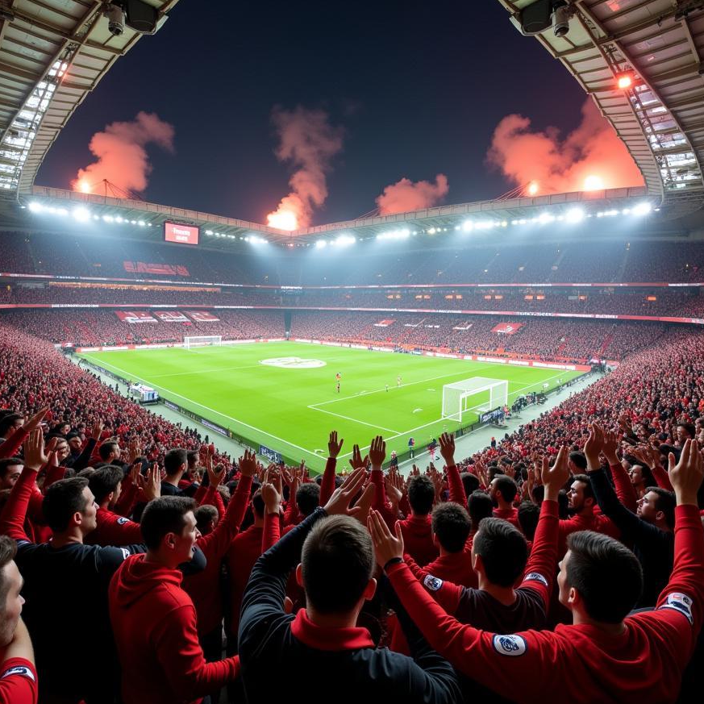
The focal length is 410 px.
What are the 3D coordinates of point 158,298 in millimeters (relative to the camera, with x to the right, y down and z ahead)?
(-31850, -8791, 67220)

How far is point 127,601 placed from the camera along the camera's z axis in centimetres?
244

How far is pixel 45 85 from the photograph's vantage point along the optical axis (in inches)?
727

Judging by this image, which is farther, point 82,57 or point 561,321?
point 561,321

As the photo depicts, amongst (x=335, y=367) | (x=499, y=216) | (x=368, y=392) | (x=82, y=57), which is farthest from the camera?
(x=499, y=216)

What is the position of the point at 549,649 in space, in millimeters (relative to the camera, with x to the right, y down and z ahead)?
(900, 1356, 1914)

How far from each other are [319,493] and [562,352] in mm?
48112

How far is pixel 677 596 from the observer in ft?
7.47

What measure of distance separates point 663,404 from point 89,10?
2658cm

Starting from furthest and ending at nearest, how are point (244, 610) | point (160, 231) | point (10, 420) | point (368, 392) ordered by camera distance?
point (160, 231) > point (368, 392) > point (10, 420) > point (244, 610)

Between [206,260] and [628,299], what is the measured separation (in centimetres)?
6821

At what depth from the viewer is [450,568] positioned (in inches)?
130

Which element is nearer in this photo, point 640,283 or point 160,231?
point 640,283

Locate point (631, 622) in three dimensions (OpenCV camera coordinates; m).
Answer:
(1.36, 1.32, 2.05)

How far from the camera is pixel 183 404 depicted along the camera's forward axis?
28.4 meters

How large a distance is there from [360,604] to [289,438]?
21.2m

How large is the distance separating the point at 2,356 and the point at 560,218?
2117 inches

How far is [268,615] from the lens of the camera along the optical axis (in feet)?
6.36

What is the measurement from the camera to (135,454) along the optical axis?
19.3 feet

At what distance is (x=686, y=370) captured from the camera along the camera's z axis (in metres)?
23.4

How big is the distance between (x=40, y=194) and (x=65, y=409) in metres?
40.2

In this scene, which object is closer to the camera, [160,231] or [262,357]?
[262,357]

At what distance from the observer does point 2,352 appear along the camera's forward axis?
2534 centimetres
